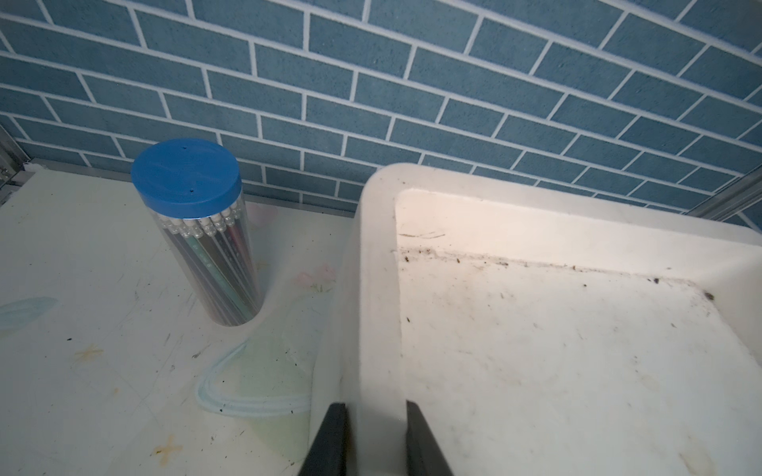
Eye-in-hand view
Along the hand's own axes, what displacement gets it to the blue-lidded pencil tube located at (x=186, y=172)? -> left: 134 mm; up: 51 mm; forward: 135 mm
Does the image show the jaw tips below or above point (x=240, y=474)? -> above
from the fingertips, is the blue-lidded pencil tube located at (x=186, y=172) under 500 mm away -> yep
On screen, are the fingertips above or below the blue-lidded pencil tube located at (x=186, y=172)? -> below
